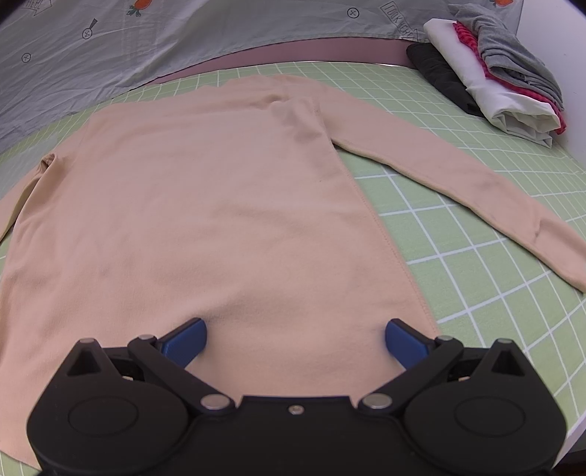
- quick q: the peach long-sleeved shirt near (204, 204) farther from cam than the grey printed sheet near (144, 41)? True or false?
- False
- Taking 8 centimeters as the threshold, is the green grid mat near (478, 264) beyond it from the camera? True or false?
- True
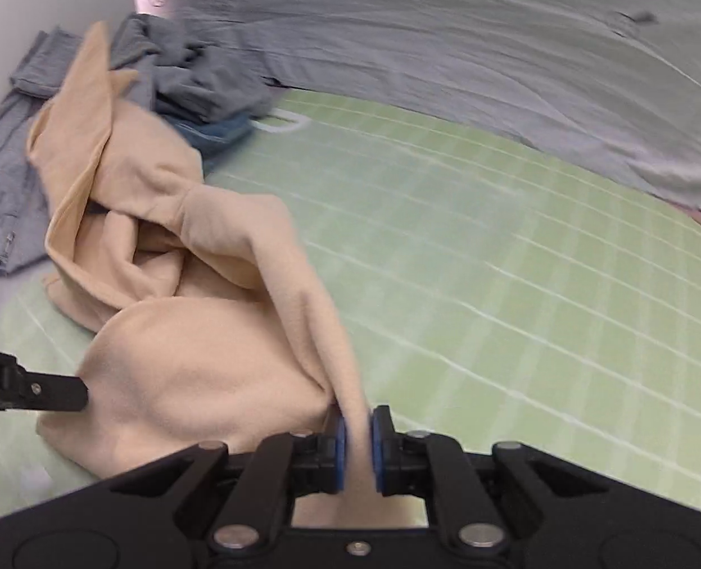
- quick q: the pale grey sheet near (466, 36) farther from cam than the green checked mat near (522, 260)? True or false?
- True
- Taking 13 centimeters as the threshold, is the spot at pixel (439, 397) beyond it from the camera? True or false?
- True
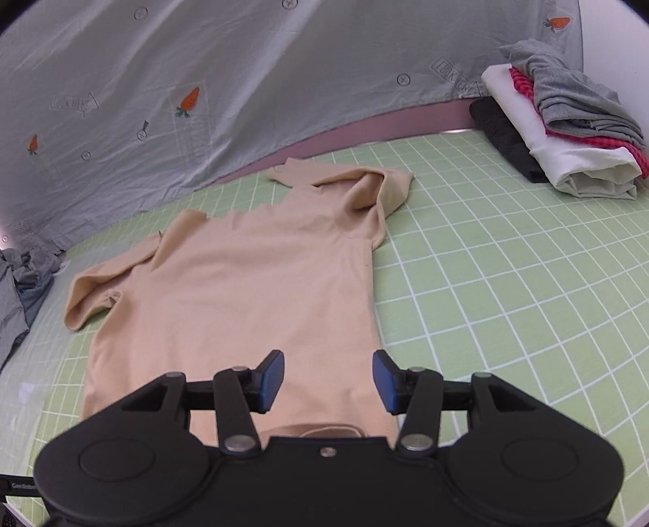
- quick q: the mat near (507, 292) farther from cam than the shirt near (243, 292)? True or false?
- False
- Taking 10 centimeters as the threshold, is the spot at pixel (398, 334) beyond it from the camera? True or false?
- True
